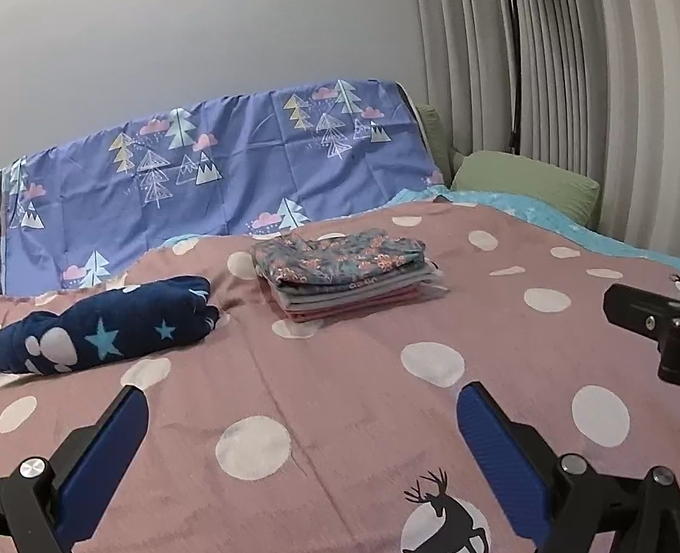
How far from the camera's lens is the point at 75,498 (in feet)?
0.181

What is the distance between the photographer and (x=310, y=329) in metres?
0.464

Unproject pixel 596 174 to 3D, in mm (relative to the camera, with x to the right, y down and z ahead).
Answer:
(849, -331, 982)

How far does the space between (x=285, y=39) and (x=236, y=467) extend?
1.408 meters

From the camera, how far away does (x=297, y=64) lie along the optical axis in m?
1.243

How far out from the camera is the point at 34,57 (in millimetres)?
808

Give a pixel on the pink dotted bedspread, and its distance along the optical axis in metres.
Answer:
(311,373), 0.383 metres

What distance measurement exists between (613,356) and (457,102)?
1.392m

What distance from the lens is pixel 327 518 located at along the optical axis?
234 millimetres

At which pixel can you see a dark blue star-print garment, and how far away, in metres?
(105, 334), 0.435 metres

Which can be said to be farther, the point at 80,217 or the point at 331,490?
the point at 80,217

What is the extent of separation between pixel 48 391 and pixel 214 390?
9.80 inches

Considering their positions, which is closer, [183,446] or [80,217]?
[183,446]

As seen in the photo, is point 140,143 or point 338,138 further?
point 338,138

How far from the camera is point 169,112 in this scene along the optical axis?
1.030 m

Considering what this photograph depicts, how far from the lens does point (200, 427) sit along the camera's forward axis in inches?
12.55

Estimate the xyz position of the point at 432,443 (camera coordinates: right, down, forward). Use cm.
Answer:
(8.0, 13.9, 28.4)

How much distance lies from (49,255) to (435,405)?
3.514ft

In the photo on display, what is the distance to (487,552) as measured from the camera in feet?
0.635
